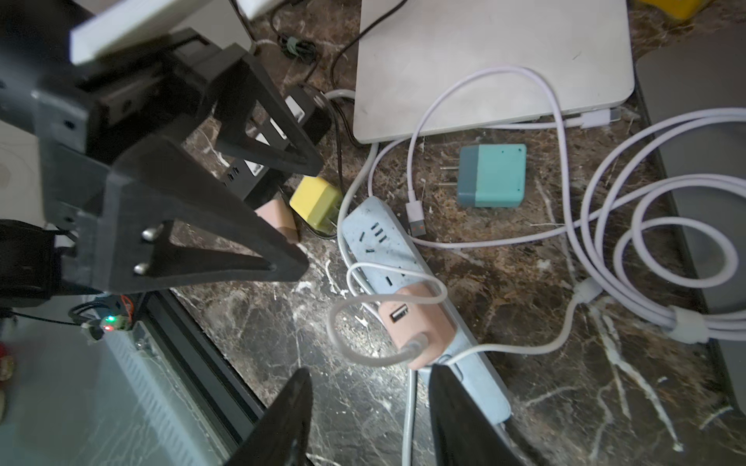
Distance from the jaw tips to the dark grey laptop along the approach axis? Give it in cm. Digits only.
13.6
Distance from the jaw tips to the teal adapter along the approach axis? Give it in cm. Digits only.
13.2
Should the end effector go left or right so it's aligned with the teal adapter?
right
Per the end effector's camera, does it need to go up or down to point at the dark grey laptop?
up
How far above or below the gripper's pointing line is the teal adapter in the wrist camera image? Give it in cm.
up by 4.4
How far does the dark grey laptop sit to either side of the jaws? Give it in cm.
right by 19.4
